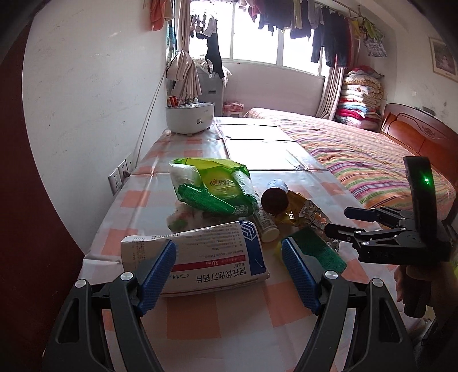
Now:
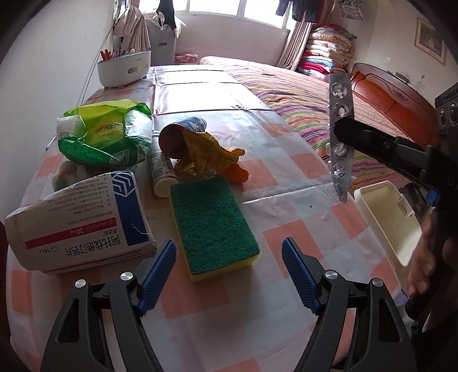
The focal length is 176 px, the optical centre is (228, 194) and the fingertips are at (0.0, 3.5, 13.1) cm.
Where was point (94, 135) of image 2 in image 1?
[210, 187]
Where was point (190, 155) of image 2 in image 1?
[287, 212]
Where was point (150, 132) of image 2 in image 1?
[254, 191]
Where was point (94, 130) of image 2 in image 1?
[208, 182]
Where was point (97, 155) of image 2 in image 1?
[223, 206]
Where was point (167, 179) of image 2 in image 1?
[274, 229]
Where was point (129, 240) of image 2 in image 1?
[252, 271]
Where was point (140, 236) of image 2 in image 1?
[261, 269]
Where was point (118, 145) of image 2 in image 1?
[236, 199]
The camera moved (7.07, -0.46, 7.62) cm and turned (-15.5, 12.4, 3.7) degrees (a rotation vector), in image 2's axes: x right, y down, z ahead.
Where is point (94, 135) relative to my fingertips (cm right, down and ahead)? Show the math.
Match in image 1: (210, 187)
Lens distortion: too large to triangulate
Depth by eye: about 14.5 cm
Right of the camera: about -14.9 cm
Down from the camera: about -6.5 cm
From the fingertips = (right, down, depth) - fingertips = (-14.9, -6.5, 14.5) - (0.0, 3.5, 13.1) = (-14.9, -10.0, 1.4) cm
Would the fingertips close on that exact spot? no
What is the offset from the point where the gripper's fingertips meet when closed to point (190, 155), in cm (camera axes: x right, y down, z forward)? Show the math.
Match in image 1: (287, 212)
Lens distortion: small
With the camera's turn undone = (287, 212) rotated by (15.5, -12.4, -3.7) degrees = (247, 162)
Shift in x = 247 - 190 = 57 px
Pixels from centre = 247 - 228 = 19 px
Depth = (focal length * move right - pixels from centre * move ahead) / shift = (176 * 7.07 - 19 * 7.62) / 57 = (1244.32 - 144.78) / 57 = 1099.54 / 57 = 19.3 cm
Right of the camera: about -4.4 cm
Down from the camera: about -4.4 cm
From the fingertips = (right, down, depth) - fingertips = (-4.4, -4.4, 19.3) - (0.0, 3.5, 13.1) = (-4.4, -7.9, 6.2) cm
Would the fingertips close on that exact spot? no
